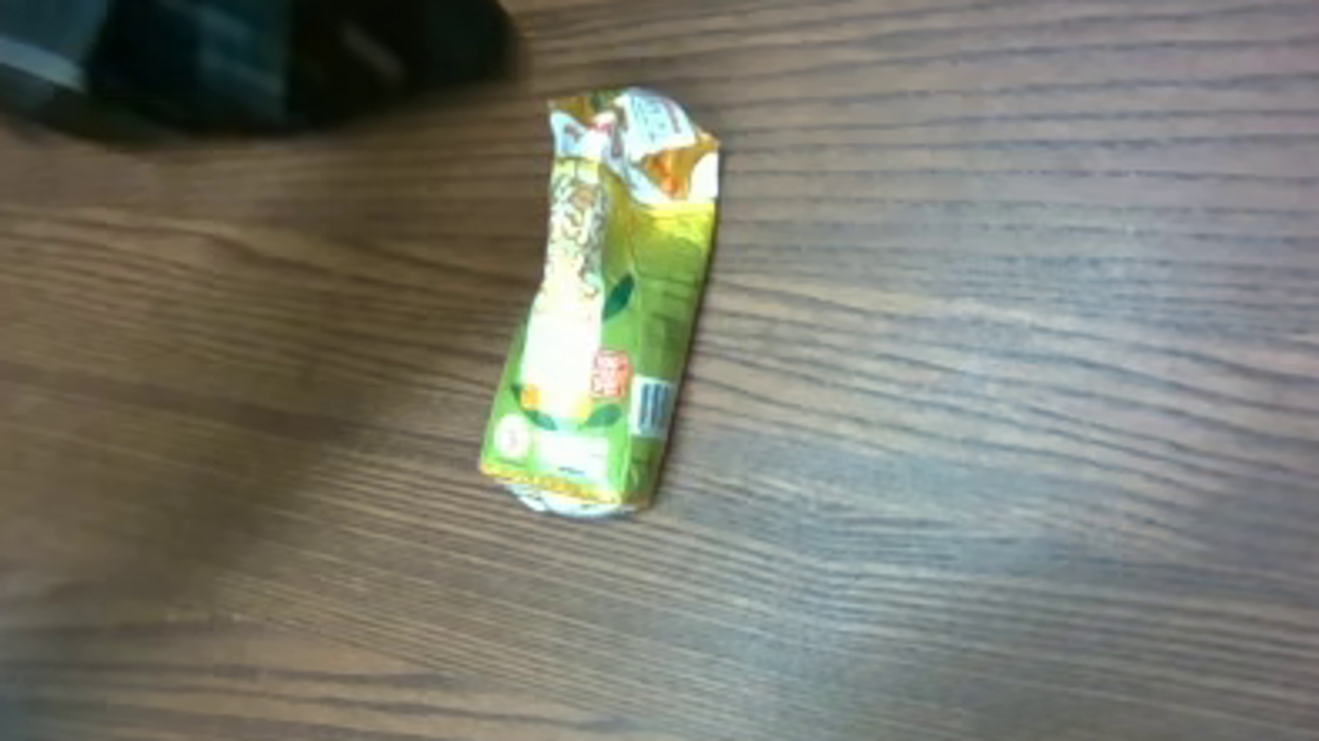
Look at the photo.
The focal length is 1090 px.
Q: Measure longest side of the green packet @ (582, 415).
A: 14.1cm.
